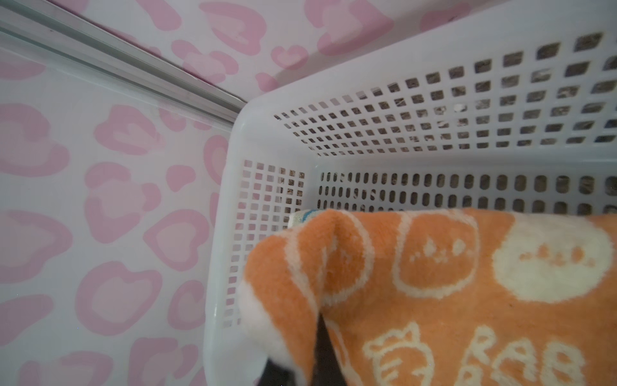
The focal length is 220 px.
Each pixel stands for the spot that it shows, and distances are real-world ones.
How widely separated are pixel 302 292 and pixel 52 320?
0.875ft

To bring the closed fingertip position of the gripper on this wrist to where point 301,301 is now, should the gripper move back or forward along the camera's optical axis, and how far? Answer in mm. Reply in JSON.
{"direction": "back", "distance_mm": 24}

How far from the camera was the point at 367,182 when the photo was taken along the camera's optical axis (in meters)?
0.232

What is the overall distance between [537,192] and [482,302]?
0.091 metres

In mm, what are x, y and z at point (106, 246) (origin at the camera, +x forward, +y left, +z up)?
(225, 201, -52)

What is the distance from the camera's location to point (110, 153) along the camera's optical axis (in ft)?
0.756

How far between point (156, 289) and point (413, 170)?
307 millimetres

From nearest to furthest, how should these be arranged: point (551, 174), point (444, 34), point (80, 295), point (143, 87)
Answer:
point (444, 34) → point (551, 174) → point (80, 295) → point (143, 87)

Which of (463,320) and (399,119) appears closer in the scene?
(463,320)

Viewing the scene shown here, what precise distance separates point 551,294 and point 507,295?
0.055ft

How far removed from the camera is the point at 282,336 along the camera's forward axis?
64 millimetres

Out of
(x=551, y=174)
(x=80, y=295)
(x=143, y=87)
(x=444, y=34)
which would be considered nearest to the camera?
(x=444, y=34)

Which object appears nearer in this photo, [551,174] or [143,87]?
[551,174]

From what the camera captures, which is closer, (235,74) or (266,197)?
(266,197)

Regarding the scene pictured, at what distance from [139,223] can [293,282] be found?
0.251 m

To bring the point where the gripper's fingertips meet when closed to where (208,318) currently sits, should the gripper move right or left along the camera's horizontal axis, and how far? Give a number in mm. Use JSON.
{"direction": "left", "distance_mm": 91}

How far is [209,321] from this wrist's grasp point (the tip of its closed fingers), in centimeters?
16.6

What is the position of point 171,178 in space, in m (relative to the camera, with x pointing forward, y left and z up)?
(0.274, 0.163, 0.017)

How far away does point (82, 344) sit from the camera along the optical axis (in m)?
0.207

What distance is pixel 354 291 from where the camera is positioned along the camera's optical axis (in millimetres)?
94

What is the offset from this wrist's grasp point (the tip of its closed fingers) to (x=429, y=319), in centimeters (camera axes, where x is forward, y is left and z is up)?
(1.9, -6.8, -1.1)

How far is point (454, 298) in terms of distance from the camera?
4.48 inches

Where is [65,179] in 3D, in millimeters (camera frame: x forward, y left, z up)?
(205, 223, 12)

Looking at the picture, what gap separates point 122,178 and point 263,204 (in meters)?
0.156

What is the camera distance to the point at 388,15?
7.50 inches

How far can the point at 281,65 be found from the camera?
251 millimetres

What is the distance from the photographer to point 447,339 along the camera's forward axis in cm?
11.8
